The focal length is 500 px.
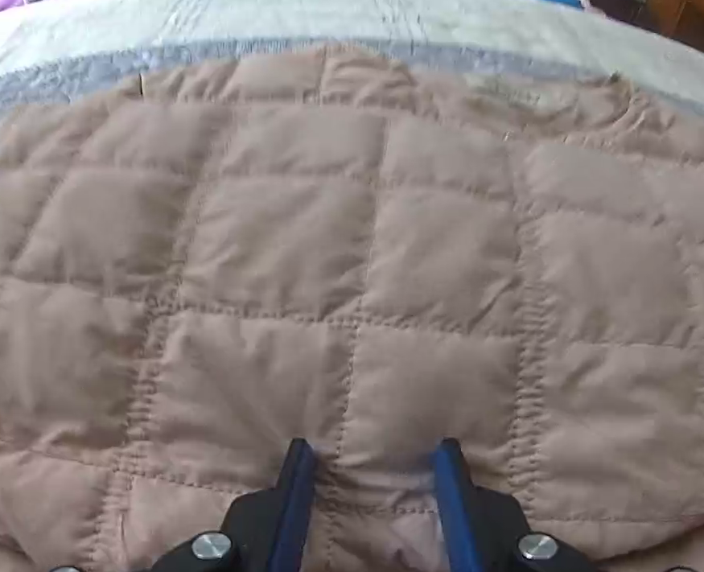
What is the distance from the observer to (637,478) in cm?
11.4

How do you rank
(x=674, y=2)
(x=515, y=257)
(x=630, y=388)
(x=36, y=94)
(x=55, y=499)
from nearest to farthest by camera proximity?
(x=55, y=499) < (x=630, y=388) < (x=515, y=257) < (x=36, y=94) < (x=674, y=2)

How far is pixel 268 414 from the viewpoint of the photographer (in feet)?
0.394

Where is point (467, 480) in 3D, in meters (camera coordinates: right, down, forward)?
(0.024, 0.041, 0.096)

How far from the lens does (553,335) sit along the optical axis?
137mm

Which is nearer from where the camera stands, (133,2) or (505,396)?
(505,396)

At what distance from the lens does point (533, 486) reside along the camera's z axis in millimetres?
114

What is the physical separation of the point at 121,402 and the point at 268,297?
0.050 meters

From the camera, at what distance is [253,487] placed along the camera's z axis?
11.1 centimetres

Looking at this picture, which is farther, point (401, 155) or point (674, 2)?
point (674, 2)

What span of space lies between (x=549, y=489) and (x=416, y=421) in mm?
40

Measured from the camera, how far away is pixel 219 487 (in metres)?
0.109

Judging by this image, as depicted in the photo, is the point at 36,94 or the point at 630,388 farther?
the point at 36,94

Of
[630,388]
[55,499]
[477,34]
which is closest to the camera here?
[55,499]

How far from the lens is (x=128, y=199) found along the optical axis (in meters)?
0.154

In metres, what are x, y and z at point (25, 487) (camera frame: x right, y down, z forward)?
(-0.087, 0.050, 0.101)

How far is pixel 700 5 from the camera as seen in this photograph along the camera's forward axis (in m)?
1.721

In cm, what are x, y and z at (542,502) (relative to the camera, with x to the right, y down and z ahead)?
(4.9, 5.5, 11.1)

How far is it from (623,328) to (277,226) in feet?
0.376

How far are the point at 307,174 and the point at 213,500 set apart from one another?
11.2cm

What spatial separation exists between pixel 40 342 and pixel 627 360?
0.572 feet

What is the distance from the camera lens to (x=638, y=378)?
0.130m

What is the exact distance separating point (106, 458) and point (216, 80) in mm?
174
